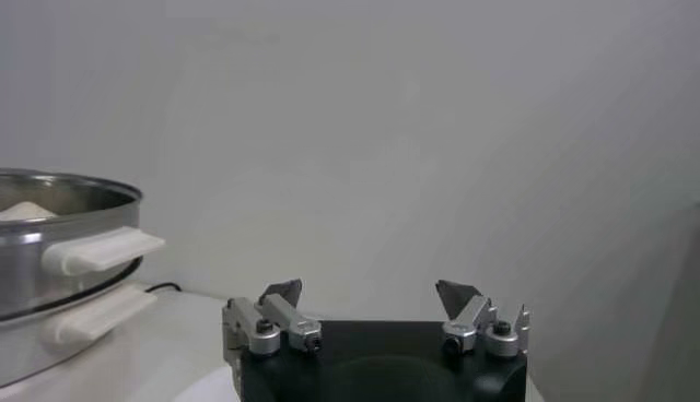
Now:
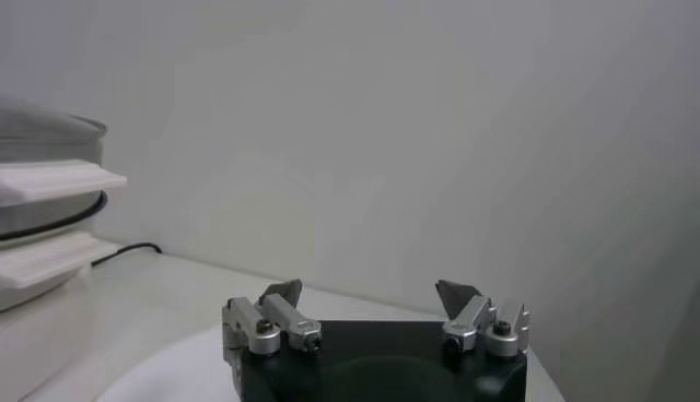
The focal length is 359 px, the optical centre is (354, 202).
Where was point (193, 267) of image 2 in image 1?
[211, 303]
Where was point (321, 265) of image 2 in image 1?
[328, 296]
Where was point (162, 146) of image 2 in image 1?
[179, 194]
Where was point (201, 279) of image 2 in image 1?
[220, 314]
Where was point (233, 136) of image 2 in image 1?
[243, 182]
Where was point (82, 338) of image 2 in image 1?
[125, 375]
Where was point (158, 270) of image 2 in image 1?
[179, 308]
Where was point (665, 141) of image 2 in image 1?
[628, 170]
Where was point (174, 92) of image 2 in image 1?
[189, 145]
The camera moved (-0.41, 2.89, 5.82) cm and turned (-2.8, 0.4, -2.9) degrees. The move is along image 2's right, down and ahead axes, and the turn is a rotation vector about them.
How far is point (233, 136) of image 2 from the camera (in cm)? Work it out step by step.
In image 1: (243, 182)
Lens distortion: small
With the camera's turn undone = (243, 182) rotated by (2.8, -0.4, 2.9) degrees = (241, 159)
Shift in y = 159 − 136 = 23 px
Pixels from centre = 159 − 202 = -43 px
Depth = (focal length × move down − pixels from centre × move ahead) / shift = (359 × 2.89 − (-43) × 5.82) / 23 = (1037.51 − (-250.26)) / 23 = 1287.77 / 23 = 56.0 cm
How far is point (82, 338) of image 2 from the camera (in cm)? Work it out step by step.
In image 1: (125, 375)
Lens distortion: small
With the camera's turn undone = (125, 375) rotated by (2.8, -0.4, 2.9) degrees = (118, 343)
Shift in x = 118 − 82 = 36 px
Pixels from centre = 118 − 354 = -236 px
Depth = (focal length × move right − pixels from centre × move ahead) / shift = (359 × (-0.41) − (-236) × 5.82) / 36 = (-147.19 − (-1373.52)) / 36 = 1226.33 / 36 = 34.1 cm
